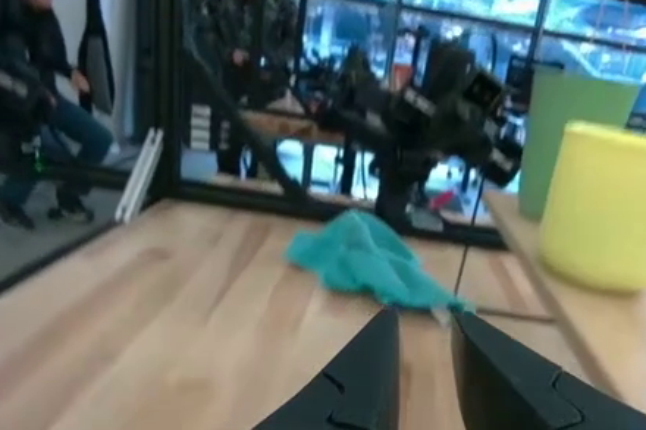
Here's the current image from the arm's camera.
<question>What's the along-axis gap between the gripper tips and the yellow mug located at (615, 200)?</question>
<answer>16.7 centimeters from the fingertips.</answer>
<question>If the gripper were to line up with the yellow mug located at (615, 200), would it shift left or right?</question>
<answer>right</answer>
